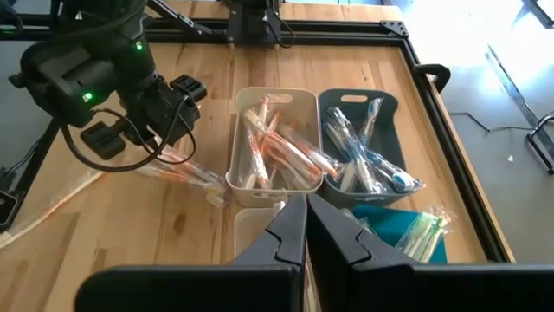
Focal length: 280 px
**Looking at this photo, what's the depth of the surface at x=508, y=61?**
207.0 cm

**I want to know how far the surface at x=505, y=34 is from the camera.**
225.9 cm

**Which object, the surface at x=267, y=97 or the surface at x=295, y=20, has more distance to the camera?**
The surface at x=295, y=20

**Need depth of the surface at x=82, y=228 from the camera.**
41.6 cm

